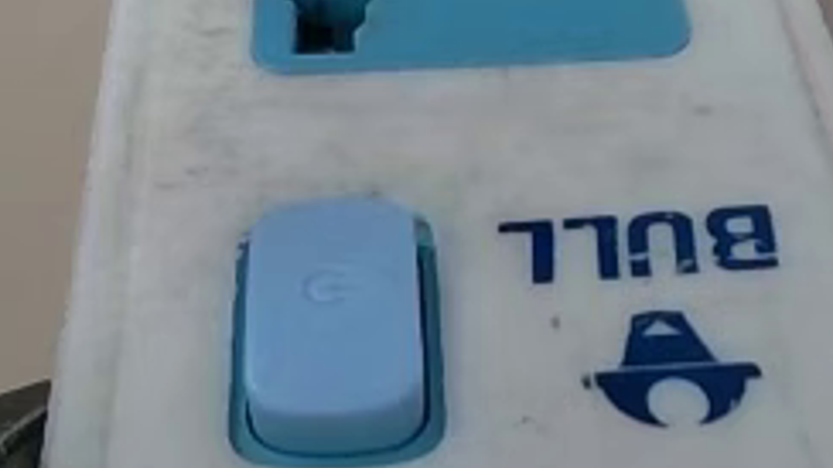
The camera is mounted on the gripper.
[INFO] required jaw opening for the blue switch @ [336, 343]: 1 centimeter.
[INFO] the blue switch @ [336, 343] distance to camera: 8 centimeters.
